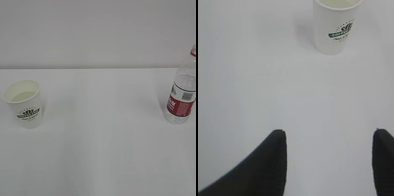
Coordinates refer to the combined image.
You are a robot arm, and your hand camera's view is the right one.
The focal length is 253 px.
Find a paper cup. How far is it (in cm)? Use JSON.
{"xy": [337, 15], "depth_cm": 39.2}
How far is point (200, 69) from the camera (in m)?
0.435
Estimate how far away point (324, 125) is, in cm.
39.1
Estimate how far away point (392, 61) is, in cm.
48.7
